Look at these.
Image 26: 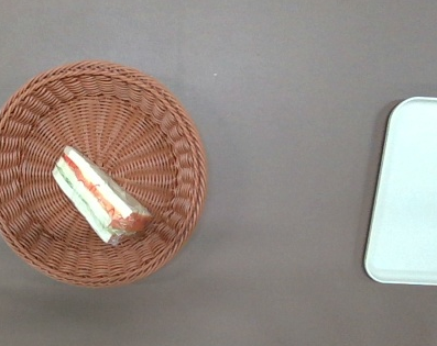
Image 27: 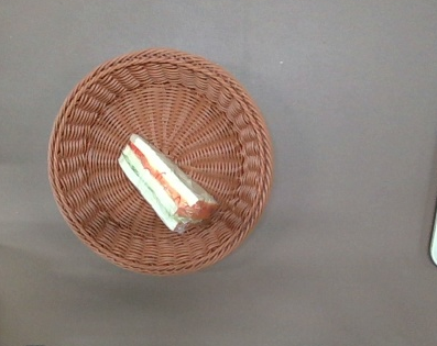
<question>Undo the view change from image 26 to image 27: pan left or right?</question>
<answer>right</answer>
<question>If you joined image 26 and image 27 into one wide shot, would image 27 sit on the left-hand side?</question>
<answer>yes</answer>
